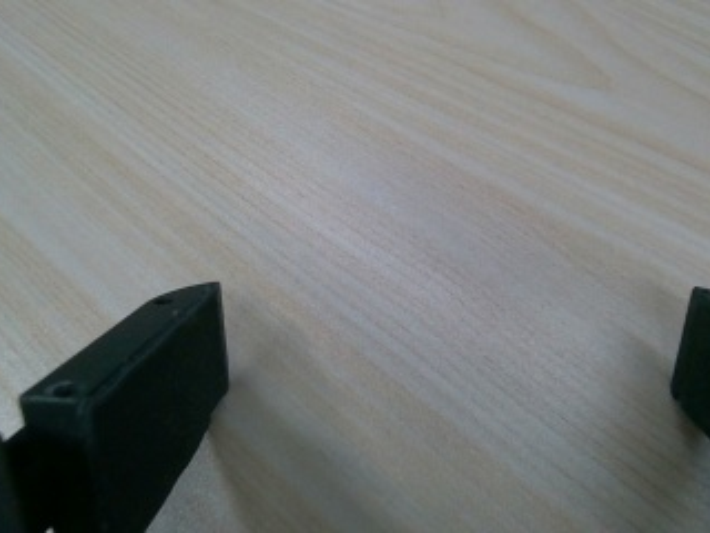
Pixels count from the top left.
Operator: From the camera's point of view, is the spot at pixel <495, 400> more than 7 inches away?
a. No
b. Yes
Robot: a. No
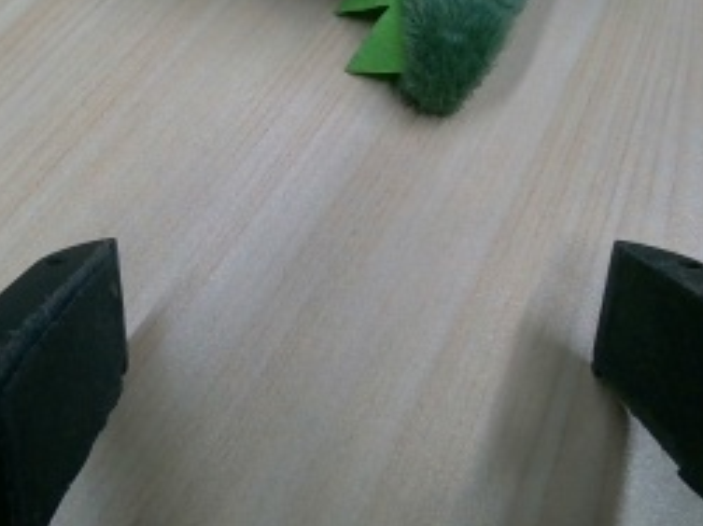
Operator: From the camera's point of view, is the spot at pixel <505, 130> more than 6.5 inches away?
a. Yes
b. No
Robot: b. No
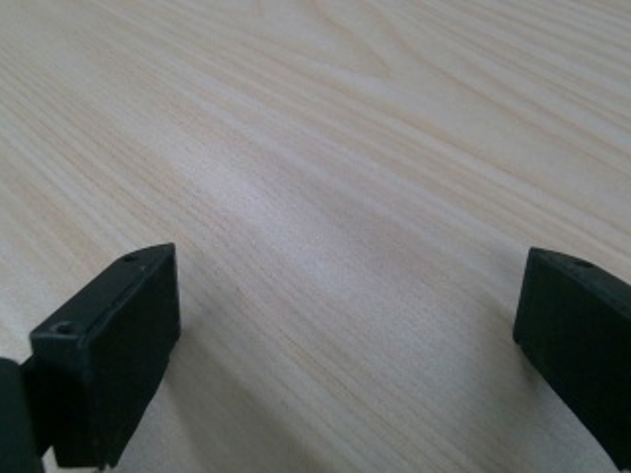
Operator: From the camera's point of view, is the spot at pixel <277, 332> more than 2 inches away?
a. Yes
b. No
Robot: a. Yes
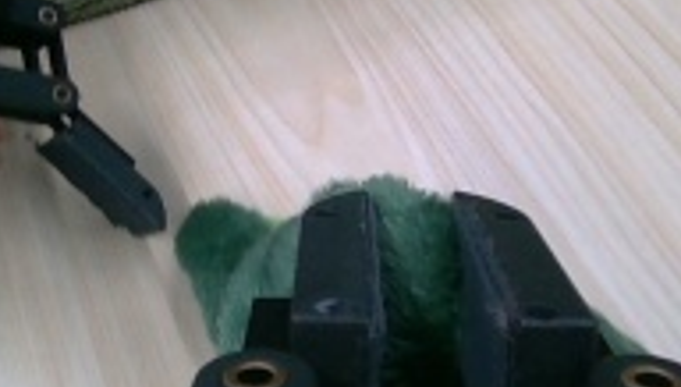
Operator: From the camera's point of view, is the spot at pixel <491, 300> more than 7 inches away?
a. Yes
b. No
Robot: b. No
